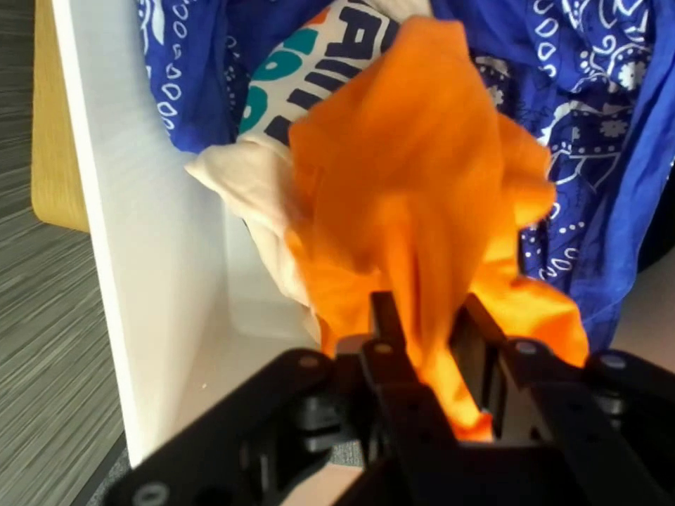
Find the depth of the cream printed cloth at x=328, y=70. Answer: Around 21.7 centimeters
Could you tell me how far apart the white bin at x=152, y=281 and the cream printed cloth at x=328, y=70 really are? Answer: Around 14.6 centimeters
Are the camera and the orange cloth at x=406, y=161 separated by more than 8.3 centimeters? Write 1 for yes and 0 for no. Answer: 1
